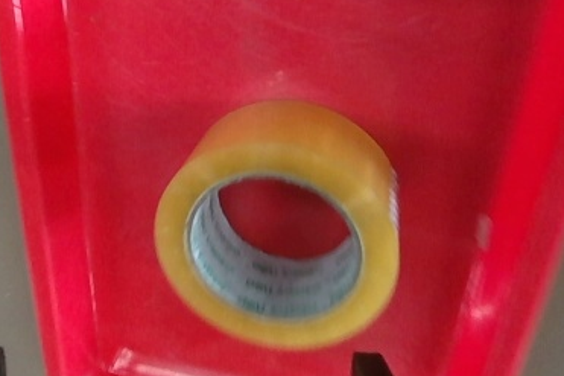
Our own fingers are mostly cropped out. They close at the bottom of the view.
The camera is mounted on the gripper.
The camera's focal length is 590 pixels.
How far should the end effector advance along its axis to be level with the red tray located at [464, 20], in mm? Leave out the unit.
97
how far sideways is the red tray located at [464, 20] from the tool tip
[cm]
right by 11.4
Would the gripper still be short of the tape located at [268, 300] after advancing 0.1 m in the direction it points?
yes
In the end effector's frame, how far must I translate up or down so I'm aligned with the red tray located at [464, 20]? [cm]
up by 10.5
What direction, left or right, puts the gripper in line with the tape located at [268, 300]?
right
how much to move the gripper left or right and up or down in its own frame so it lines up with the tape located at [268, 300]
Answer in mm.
right by 35, down by 31
